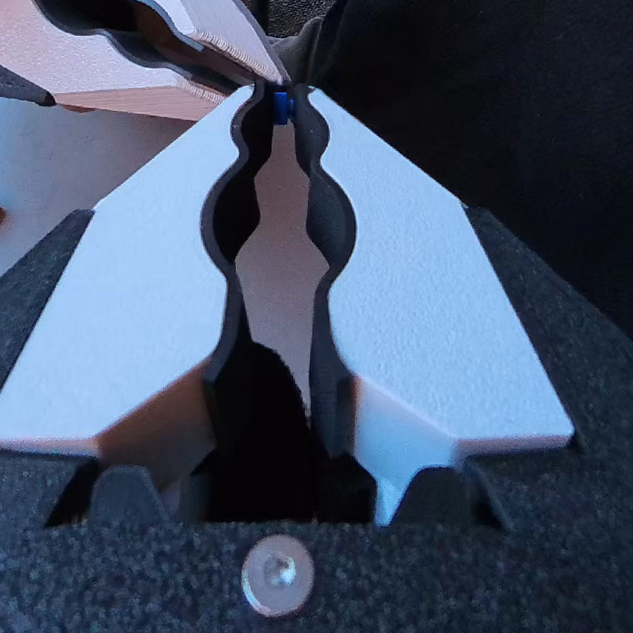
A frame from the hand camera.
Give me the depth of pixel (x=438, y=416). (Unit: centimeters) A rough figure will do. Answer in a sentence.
The camera sees pixel (x=438, y=416) at a depth of 7 centimeters.
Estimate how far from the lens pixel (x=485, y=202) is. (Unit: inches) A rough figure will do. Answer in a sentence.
The z-distance from the camera to pixel (x=485, y=202) is 10 inches.
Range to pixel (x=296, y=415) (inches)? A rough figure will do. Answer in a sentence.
Relative to the camera, pixel (x=296, y=415) sits at a depth of 9 inches.
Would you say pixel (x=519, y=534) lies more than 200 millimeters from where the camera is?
no
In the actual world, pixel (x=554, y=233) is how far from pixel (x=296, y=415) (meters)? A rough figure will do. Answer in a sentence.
The estimated distance from pixel (x=296, y=415) to pixel (x=554, y=233) is 0.12 meters.
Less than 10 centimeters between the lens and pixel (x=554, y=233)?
no
